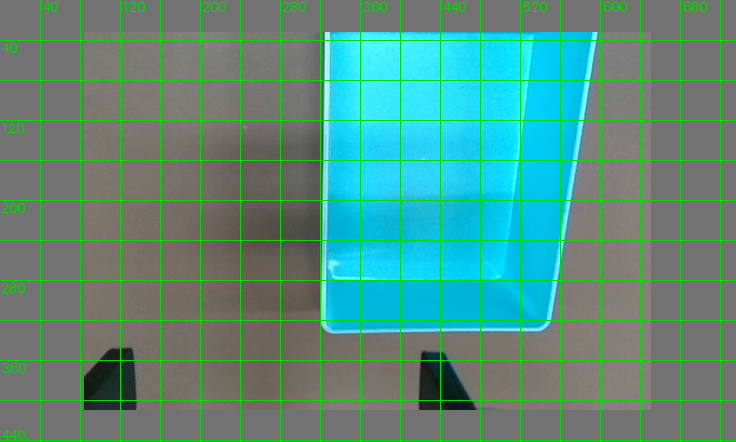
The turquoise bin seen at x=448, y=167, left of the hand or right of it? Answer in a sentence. For the turquoise bin seen at x=448, y=167, it's right.
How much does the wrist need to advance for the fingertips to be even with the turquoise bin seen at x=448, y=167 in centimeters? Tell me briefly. Roughly 40.0 cm ahead of the tips.
